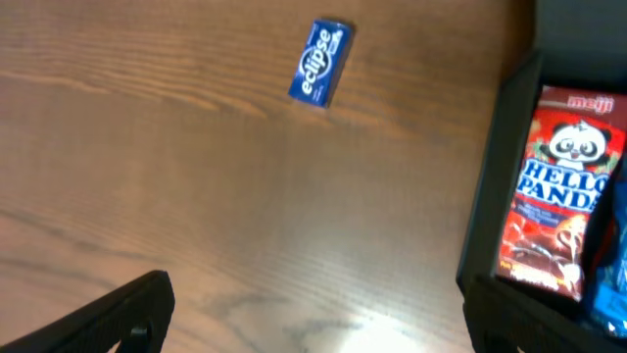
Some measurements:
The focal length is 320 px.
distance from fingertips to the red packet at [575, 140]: 22 cm
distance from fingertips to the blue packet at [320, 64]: 24 cm
